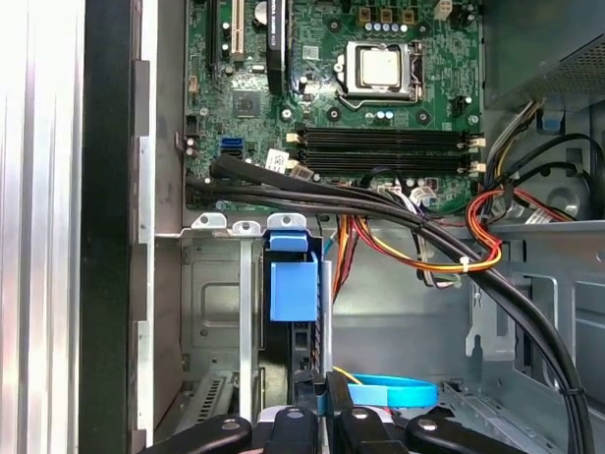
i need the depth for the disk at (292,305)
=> 17.1 cm.
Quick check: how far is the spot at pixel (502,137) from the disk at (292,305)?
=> Best guess: 25.4 cm.
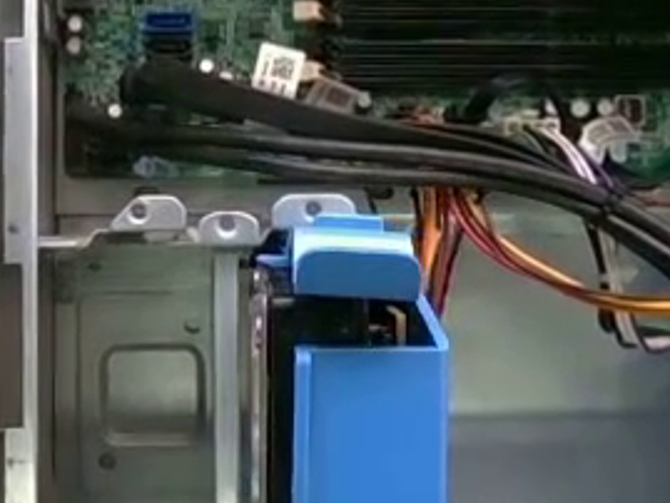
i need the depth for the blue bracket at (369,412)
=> 12.3 cm.
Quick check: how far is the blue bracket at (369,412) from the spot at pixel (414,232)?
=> Best guess: 17.9 cm.
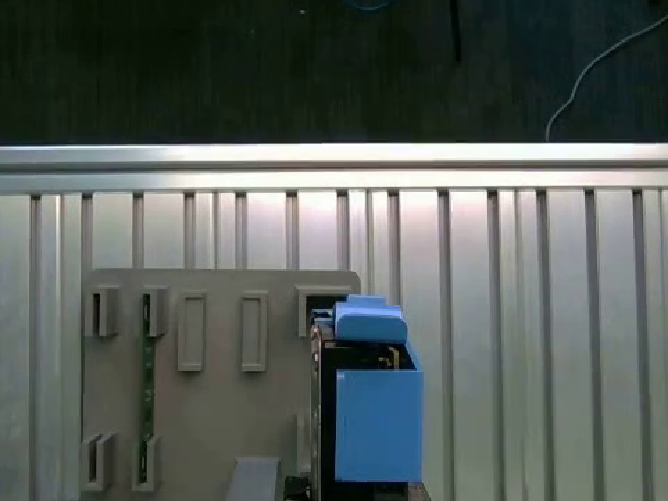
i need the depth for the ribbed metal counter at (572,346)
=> 43.6 cm.
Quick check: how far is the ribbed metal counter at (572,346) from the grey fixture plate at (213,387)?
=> Best guess: 28.3 cm.
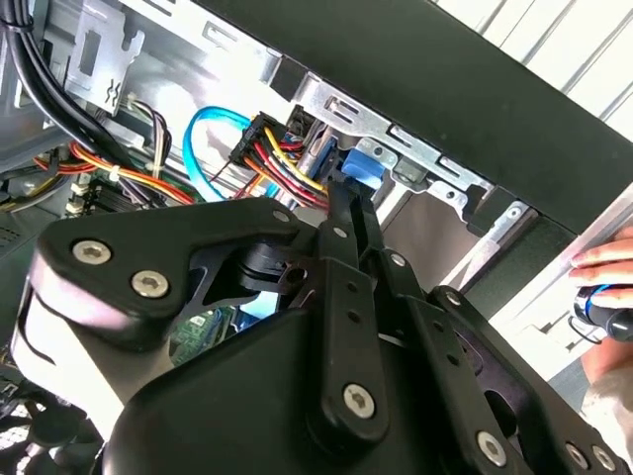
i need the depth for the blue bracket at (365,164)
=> 15.7 cm.
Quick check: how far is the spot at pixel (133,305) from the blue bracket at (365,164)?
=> Best guess: 11.0 cm.
